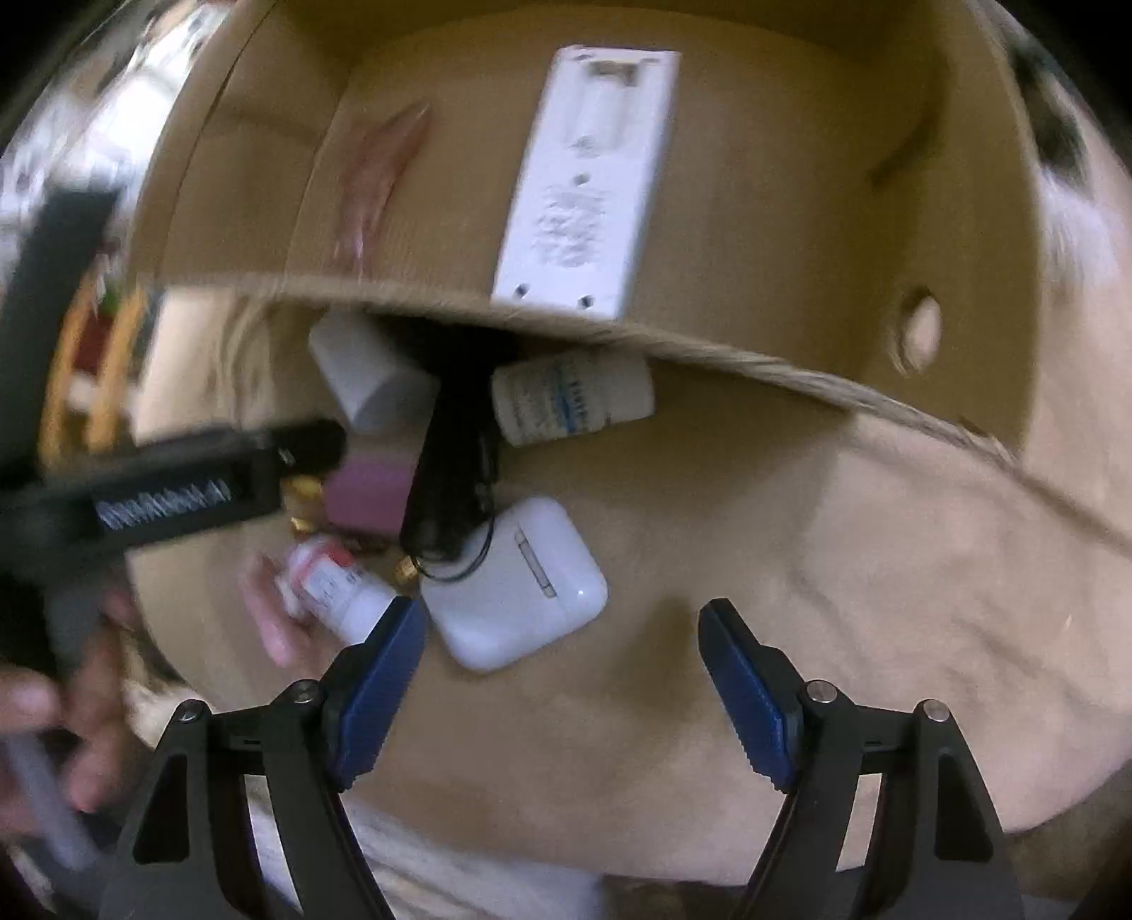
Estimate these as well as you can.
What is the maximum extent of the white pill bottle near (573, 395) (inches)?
Best guess, 1.9 in.

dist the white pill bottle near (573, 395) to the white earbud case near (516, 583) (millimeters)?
That's roughly 57 mm.

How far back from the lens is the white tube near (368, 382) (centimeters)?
Roughly 12.1 cm.

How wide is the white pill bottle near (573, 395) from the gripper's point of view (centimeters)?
The white pill bottle near (573, 395): about 2.5 cm.

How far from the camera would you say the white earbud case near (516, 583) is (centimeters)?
12.4 cm or so.

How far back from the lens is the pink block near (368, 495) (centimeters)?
It's roughly 12.7 cm from the lens.

